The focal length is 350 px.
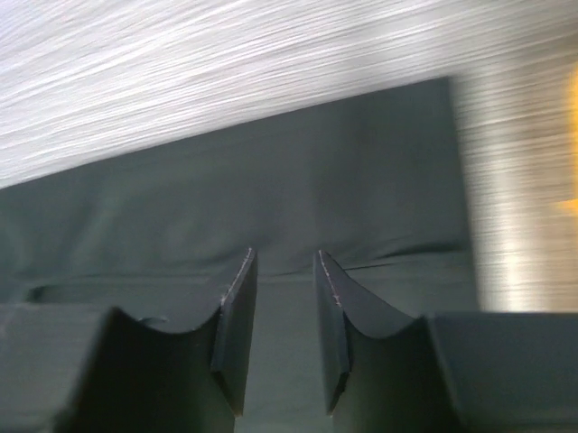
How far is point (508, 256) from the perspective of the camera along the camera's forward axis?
18.8cm

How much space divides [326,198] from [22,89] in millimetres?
280

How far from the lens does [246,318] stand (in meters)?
0.117

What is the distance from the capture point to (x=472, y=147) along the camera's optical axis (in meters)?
0.183

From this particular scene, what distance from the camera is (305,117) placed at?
0.697 ft

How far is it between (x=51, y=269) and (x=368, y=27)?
1.136 feet

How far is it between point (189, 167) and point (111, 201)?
85 mm

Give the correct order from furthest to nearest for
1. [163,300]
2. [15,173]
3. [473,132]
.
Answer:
[15,173], [163,300], [473,132]

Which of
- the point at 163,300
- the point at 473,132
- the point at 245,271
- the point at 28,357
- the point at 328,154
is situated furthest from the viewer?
the point at 163,300

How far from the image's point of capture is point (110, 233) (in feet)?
0.971

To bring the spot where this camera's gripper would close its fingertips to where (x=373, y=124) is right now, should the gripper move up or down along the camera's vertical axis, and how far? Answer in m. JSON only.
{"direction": "up", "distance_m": 0.070}

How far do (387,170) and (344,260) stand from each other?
0.204 feet

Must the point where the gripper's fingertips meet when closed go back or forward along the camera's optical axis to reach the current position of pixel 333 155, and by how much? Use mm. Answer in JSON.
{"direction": "forward", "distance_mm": 62}

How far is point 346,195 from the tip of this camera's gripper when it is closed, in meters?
0.080

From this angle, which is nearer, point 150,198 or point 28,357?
point 28,357

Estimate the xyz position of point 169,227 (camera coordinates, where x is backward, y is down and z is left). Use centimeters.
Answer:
(-27.1, 0.9, 9.3)

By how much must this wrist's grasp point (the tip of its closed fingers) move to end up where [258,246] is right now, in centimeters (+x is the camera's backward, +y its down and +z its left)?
(-9.5, 0.3, 1.9)

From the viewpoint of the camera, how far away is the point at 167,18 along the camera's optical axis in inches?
9.15

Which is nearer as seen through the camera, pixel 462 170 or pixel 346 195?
pixel 462 170

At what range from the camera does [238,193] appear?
0.242 metres

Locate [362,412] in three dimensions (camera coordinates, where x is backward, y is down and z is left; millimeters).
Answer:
(-66, 37, -14)

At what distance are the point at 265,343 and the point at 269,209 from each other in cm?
10.1

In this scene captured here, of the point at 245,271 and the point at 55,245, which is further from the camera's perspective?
the point at 55,245

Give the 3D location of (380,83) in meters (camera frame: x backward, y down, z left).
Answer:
(-0.193, -0.073, -0.049)

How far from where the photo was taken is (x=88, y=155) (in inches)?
11.25

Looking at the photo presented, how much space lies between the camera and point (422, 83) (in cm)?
18.5

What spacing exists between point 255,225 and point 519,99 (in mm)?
166
